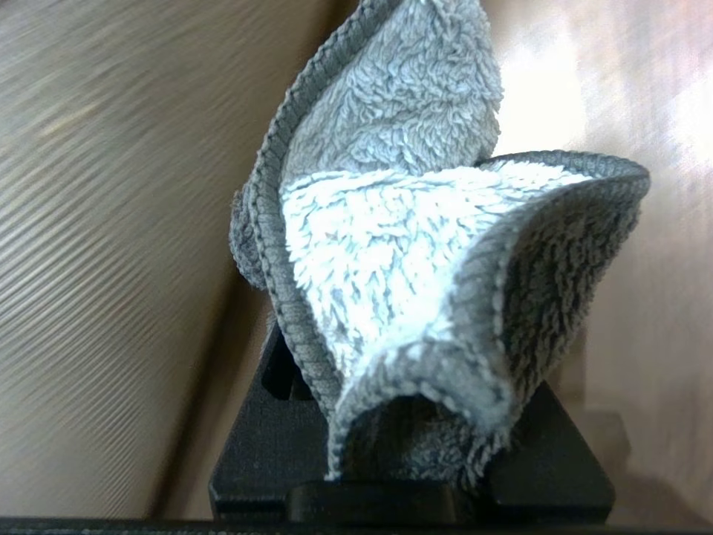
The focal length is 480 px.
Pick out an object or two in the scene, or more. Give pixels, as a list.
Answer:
- cloth (417, 246)

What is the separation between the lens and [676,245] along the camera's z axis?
15.0cm

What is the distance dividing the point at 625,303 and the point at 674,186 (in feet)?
0.128

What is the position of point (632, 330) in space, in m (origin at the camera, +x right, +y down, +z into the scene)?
(0.090, 0.021, 0.158)

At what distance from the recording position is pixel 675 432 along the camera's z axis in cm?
15.6

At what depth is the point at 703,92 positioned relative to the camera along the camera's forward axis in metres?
0.146

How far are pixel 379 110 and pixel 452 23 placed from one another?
0.026 metres

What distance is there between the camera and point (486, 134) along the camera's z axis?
114 millimetres

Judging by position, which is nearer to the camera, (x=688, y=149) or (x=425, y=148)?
(x=425, y=148)

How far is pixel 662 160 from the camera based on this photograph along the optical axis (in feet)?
0.498

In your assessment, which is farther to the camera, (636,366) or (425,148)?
(636,366)

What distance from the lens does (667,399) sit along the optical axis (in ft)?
0.512

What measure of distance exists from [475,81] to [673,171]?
8.0 cm

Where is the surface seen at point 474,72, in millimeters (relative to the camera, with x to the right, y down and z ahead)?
(28, -46, 114)

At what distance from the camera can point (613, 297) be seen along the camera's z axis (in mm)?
162

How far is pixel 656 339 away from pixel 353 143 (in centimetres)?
12.0

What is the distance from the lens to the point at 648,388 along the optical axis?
0.157 m
